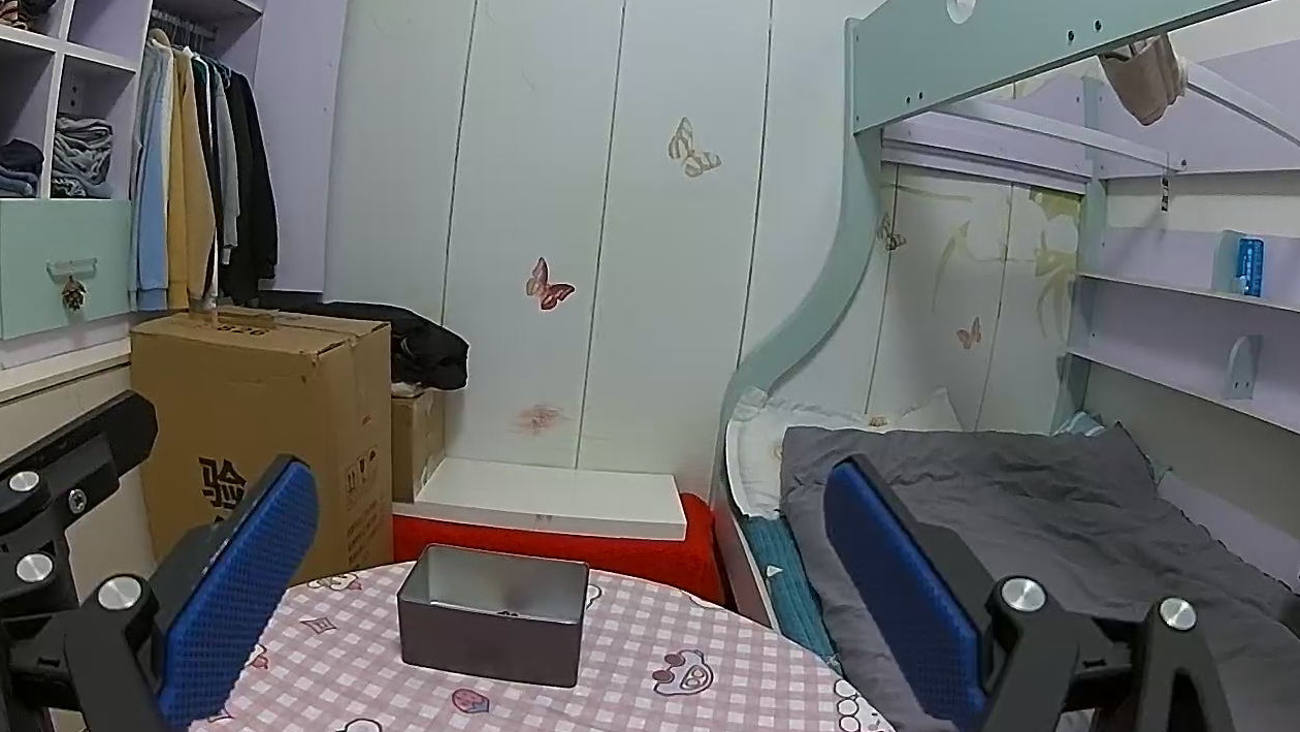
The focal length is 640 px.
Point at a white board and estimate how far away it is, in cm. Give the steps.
Location: (682, 194)
Edge pixels: (605, 209), (753, 225)
Apparent size = √((753 − 605)² + (225 − 209)²) = 149 px
True size ≈ 38.6 cm
Distance from the camera = focal length × true size ÷ apparent size = 640 × 38.6 ÷ 149 = 165.8 cm
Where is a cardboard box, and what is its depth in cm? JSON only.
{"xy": [418, 417], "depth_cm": 142.0}
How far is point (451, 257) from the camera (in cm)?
166.3
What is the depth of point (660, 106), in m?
1.597
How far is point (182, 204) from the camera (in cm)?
117.6
